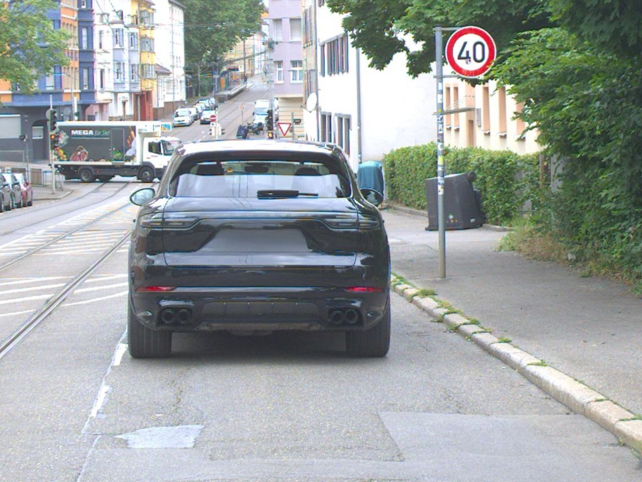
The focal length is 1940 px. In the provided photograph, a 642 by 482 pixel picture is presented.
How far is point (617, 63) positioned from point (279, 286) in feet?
24.5

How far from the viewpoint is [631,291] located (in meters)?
19.8

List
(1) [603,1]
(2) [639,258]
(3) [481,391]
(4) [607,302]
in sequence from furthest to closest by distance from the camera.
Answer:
(2) [639,258] → (4) [607,302] → (1) [603,1] → (3) [481,391]

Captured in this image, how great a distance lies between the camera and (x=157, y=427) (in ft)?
36.0

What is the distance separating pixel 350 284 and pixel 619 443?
11.0 feet

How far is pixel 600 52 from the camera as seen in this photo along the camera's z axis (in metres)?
21.1

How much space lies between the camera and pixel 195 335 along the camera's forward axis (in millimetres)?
14147

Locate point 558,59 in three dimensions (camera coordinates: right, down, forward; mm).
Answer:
(2658, -2020, 21726)

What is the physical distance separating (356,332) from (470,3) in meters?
10.1

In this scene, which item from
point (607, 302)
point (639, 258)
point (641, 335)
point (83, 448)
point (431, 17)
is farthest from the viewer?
point (431, 17)

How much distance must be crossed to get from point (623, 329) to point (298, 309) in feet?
11.9

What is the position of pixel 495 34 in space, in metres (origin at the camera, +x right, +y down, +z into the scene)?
(2.04, -2.38, 22.53)

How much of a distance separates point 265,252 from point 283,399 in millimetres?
1676

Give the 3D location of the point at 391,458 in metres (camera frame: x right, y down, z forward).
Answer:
(0.36, 1.10, 9.87)

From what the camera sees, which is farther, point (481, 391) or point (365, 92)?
point (365, 92)

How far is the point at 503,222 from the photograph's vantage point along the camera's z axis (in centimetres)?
3557

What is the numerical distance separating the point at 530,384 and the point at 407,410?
1.69m

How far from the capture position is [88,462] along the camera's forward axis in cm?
963

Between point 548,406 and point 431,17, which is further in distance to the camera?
point 431,17

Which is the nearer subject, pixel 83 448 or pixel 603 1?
pixel 83 448

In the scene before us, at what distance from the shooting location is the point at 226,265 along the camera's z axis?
13.5 m

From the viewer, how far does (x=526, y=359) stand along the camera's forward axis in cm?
1427

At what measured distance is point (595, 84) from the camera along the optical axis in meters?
20.8
